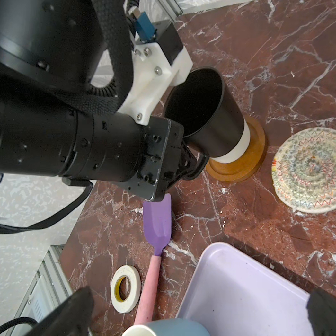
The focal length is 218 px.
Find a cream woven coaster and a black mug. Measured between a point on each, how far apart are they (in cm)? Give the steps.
Cream woven coaster: pixel (316, 170), depth ≈ 27.4 cm
Black mug: pixel (213, 119), depth ≈ 23.9 cm
Difference across the image ≈ 14.2 cm
Depth difference = 27.4 - 23.9 = 3.5 cm
Total distance = √(difference across the image² + depth difference²) = √(14.2² + 3.5²) = 14.6 cm
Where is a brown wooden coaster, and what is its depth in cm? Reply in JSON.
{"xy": [250, 156], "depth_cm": 32.6}
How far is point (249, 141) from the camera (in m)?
0.307
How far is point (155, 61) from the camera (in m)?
0.196
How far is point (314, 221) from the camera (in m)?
0.264
